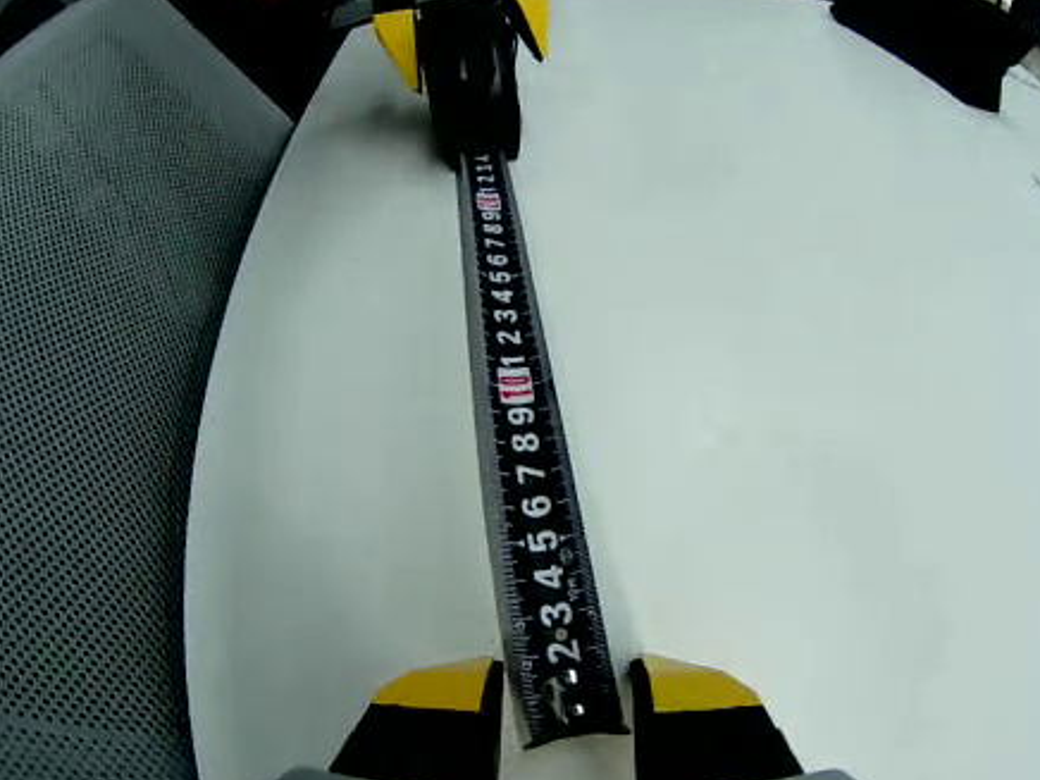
- Planning a pinch grasp on the tape measure: how wide is it? Tell me briefly.
- Around 1.0 in, I'd say.
